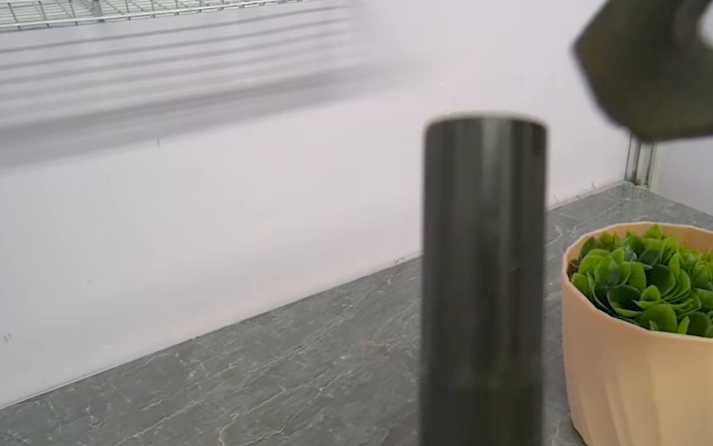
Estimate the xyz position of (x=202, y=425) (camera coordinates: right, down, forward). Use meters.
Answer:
(-0.117, 0.150, 0.426)

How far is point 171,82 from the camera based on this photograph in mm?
509

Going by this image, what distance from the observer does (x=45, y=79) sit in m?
0.47

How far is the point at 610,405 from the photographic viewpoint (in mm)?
292

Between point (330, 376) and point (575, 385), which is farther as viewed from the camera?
point (330, 376)

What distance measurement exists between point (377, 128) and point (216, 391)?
29.8 cm

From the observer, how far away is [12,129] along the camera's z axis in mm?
474

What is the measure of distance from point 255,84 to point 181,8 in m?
0.17

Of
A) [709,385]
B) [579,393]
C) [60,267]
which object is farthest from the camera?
[60,267]

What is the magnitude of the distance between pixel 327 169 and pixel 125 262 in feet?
0.67

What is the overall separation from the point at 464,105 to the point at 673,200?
1.173 feet

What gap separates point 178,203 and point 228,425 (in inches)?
8.00

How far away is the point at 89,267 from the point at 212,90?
18.1cm

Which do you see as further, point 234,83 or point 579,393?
point 234,83

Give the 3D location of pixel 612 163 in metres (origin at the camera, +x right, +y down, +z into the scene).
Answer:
(0.389, -0.086, 0.761)

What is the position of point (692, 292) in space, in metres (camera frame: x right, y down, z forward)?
(0.199, 0.037, 0.280)

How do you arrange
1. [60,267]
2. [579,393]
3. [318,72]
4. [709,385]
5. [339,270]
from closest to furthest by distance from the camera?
[709,385]
[579,393]
[60,267]
[318,72]
[339,270]

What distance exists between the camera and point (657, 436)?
0.927ft

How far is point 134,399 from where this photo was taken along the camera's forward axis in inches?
18.44

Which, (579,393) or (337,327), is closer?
(579,393)

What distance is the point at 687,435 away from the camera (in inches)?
10.86

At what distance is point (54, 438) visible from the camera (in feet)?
1.45

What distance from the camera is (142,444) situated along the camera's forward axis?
419 millimetres
